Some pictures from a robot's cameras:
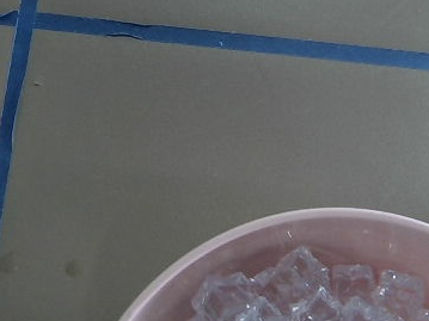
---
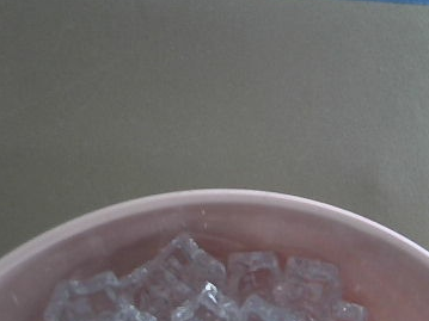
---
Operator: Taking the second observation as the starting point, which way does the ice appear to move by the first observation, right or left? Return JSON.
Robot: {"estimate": "right"}
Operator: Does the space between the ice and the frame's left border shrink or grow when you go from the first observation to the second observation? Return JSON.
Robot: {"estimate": "shrink"}
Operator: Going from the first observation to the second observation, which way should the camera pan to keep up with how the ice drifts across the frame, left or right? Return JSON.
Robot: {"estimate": "left"}
